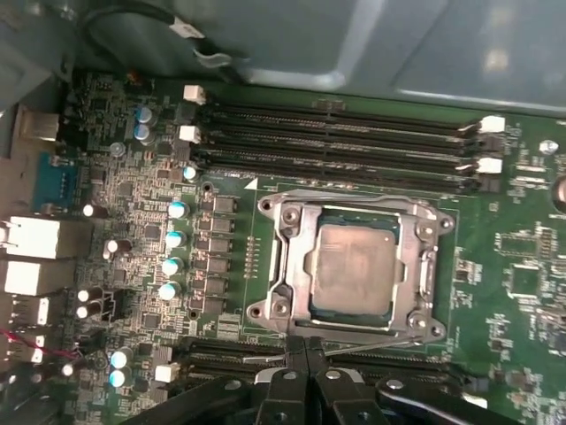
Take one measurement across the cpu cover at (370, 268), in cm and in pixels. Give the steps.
Actual size ≈ 8.2 cm
Opposite edges: (271, 261), (433, 274)
Apparent size = √((433 − 271)² + (274 − 261)²) = 163 px
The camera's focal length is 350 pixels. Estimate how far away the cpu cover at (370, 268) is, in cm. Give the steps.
Depth = focal length × actual size ÷ apparent size = 350 × 8.2 ÷ 163 = 17.6 cm
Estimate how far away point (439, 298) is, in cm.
18.2
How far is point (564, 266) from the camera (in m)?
0.18
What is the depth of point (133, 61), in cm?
17.2
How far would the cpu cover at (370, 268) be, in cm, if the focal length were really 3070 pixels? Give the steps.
Depth = focal length × actual size ÷ apparent size = 3070 × 8.2 ÷ 163 = 154.4 cm
